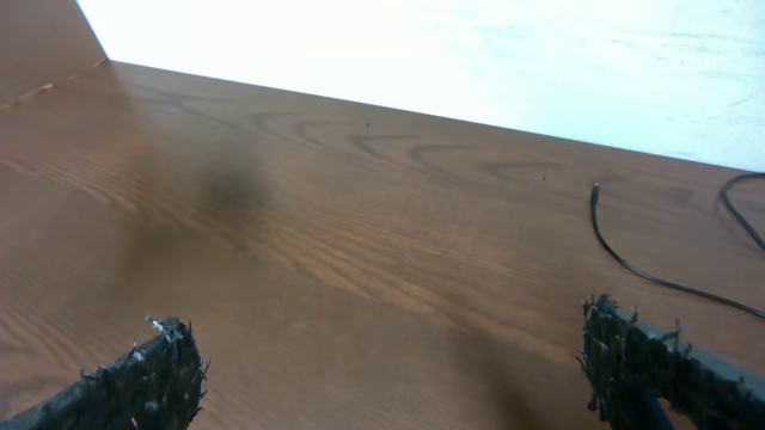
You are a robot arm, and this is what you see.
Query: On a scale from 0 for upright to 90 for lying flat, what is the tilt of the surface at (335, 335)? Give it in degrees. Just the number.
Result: 90
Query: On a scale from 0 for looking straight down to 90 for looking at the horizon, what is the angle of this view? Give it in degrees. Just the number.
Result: 45
